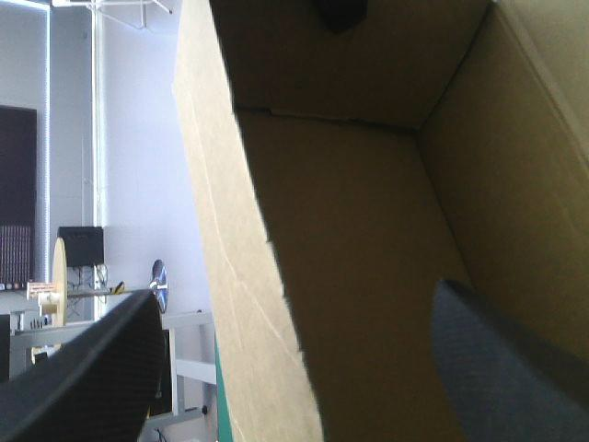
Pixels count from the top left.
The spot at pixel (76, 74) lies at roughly 433 centimeters from the camera.
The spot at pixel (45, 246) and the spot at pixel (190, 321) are 212 centimeters apart.
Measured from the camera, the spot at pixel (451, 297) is 11 centimeters away.
